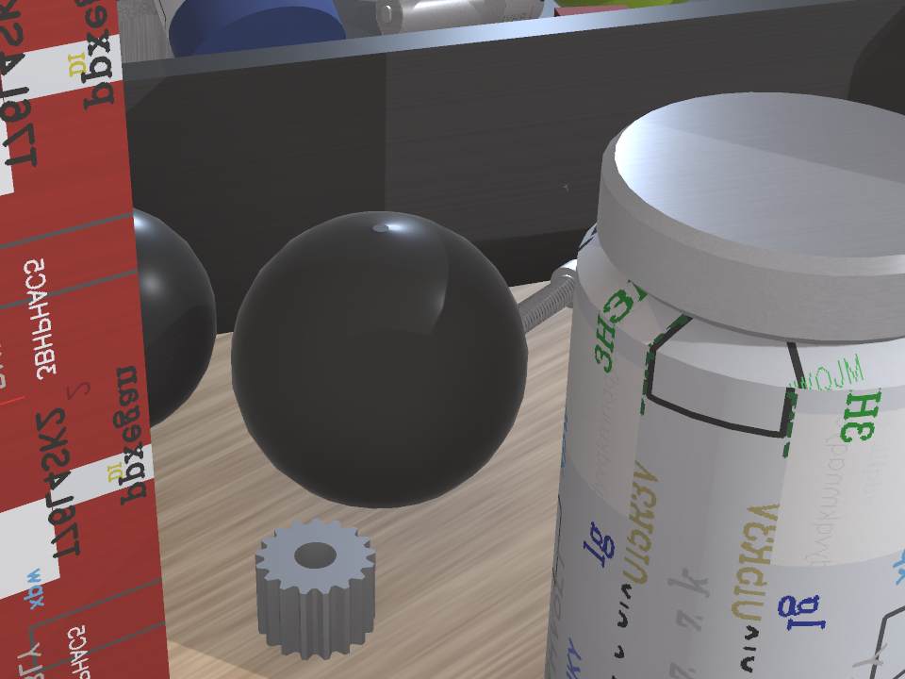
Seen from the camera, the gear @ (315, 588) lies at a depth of 33.1 cm.
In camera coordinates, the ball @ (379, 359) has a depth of 34.1 cm.
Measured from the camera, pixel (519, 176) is 45.5 cm away.
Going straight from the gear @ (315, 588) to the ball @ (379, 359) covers 4.8 cm.
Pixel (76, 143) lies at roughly 23.4 cm from the camera.
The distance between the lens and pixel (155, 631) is 28.5 cm.
